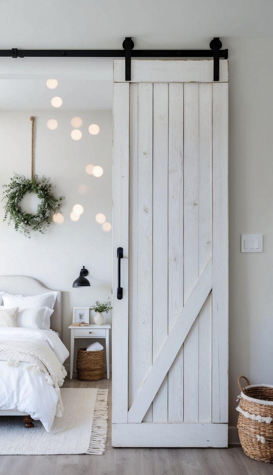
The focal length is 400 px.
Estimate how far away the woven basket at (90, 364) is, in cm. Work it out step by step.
Edges: (84, 348), (84, 381)
Actual span ≈ 33.9 cm
Apparent span = 381 − 348 = 33 px
Distance from the camera = focal length × actual span ÷ apparent span = 400 × 33.9 ÷ 33 = 410.9 cm
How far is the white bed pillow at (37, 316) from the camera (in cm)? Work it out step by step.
Edges: (16, 316), (50, 318)
Actual span ≈ 33.1 cm
Apparent span = √((50 − 16)² + (318 − 316)²) = 34 px
Distance from the camera = focal length × actual span ÷ apparent span = 400 × 33.1 ÷ 34 = 389.4 cm
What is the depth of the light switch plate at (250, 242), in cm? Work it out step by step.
Edges: (240, 243), (263, 243)
Actual span ≈ 14.7 cm
Apparent span = 263 − 240 = 23 px
Distance from the camera = focal length × actual span ÷ apparent span = 400 × 14.7 ÷ 23 = 255.7 cm
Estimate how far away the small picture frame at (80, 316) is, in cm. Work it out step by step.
Edges: (80, 307), (80, 324)
Actual span ≈ 19.8 cm
Apparent span = 324 − 307 = 17 px
Distance from the camera = focal length × actual span ÷ apparent span = 400 × 19.8 ÷ 17 = 465.9 cm
